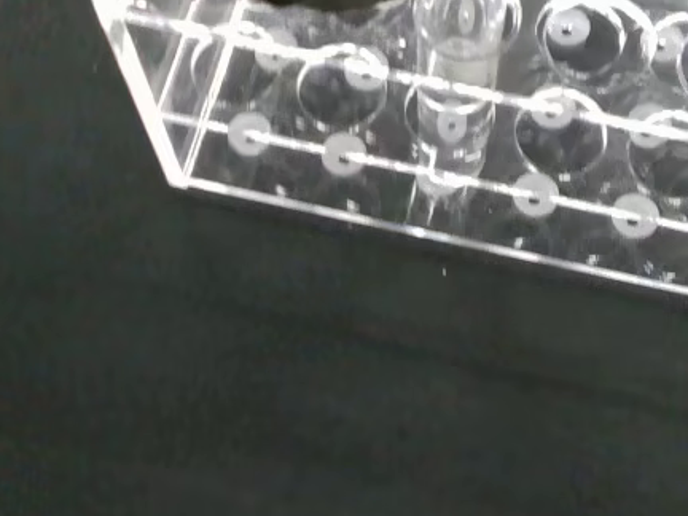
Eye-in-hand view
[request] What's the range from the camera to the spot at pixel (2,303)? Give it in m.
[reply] Approximately 0.231 m.
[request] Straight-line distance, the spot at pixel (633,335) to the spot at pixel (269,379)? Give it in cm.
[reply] I get 8.5 cm.
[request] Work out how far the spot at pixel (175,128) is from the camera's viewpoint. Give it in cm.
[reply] Looks like 22.3 cm.
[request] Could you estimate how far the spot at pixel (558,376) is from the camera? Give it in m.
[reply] The camera is 0.223 m from the spot at pixel (558,376).
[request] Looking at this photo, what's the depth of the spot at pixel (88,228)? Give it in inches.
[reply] Somewhere near 9.4 in.
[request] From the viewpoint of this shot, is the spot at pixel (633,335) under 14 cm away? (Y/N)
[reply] N
